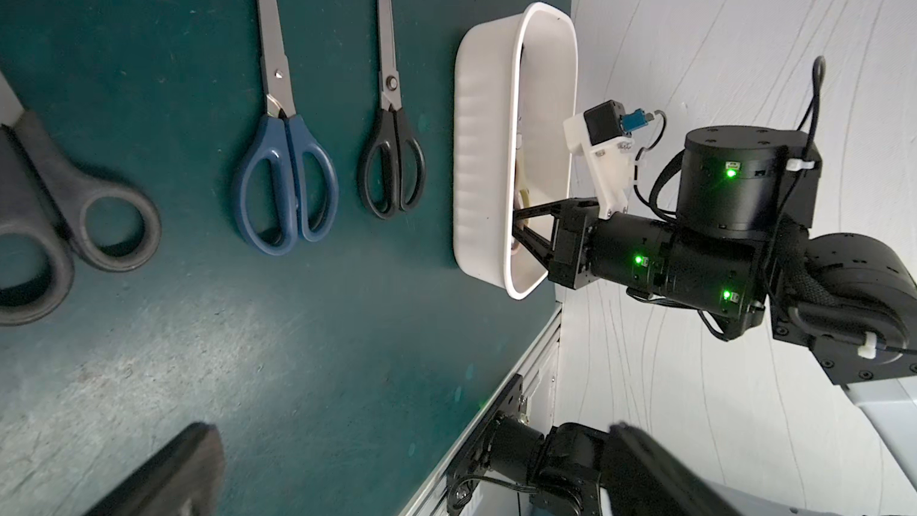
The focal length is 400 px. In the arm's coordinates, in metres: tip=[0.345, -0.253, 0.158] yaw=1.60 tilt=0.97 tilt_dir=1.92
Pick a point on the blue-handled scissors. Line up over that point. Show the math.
Blue-handled scissors: at (282, 143)
Where the gripper would land: (145, 300)
Offset right in the picture ~ 0.068 m
Offset up in the picture ~ 0.062 m
Picture right, in the arm's axes = (cos(yaw), sin(yaw)) = (cos(1.60), sin(1.60)) = (-0.029, 1.000)
Picture up, in the arm's axes = (-sin(yaw), cos(yaw)) = (-1.000, -0.029)
Move = offset right * picture right + offset up * picture up = 0.068 * (-0.029, 1.000) + 0.062 * (-1.000, -0.029) = (-0.064, 0.066) m
New position = tip + move = (0.345, -0.253) + (-0.064, 0.066) = (0.281, -0.187) m
Length of the move = sqrt((-0.064)**2 + 0.066**2) = 0.092 m
Lined up before moving (within 0.02 m)? 0.092 >= 0.02, so no
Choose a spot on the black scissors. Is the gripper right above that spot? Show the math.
Black scissors: at (394, 135)
Where the gripper would land: (145, 300)
Offset right in the picture ~ 0.163 m
Offset up in the picture ~ 0.065 m
Picture right, in the arm's axes = (cos(yaw), sin(yaw)) = (cos(1.60), sin(1.60)) = (-0.029, 1.000)
Picture up, in the arm's axes = (-sin(yaw), cos(yaw)) = (-1.000, -0.029)
Move = offset right * picture right + offset up * picture up = 0.163 * (-0.029, 1.000) + 0.065 * (-1.000, -0.029) = (-0.070, 0.161) m
New position = tip + move = (0.345, -0.253) + (-0.070, 0.161) = (0.275, -0.092) m
Length of the move = sqrt((-0.070)**2 + 0.161**2) = 0.176 m
Lined up (within 0.02 m)? 0.176 >= 0.02, so no
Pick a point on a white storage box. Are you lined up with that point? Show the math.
White storage box: at (518, 53)
Where the gripper would land: (145, 300)
Offset right in the picture ~ 0.245 m
Offset up in the picture ~ 0.122 m
Picture right, in the arm's axes = (cos(yaw), sin(yaw)) = (cos(1.60), sin(1.60)) = (-0.029, 1.000)
Picture up, in the arm's axes = (-sin(yaw), cos(yaw)) = (-1.000, -0.029)
Move = offset right * picture right + offset up * picture up = 0.245 * (-0.029, 1.000) + 0.122 * (-1.000, -0.029) = (-0.129, 0.241) m
New position = tip + move = (0.345, -0.253) + (-0.129, 0.241) = (0.216, -0.012) m
Length of the move = sqrt((-0.129)**2 + 0.241**2) = 0.273 m
Lined up (within 0.02 m)? 0.273 >= 0.02, so no
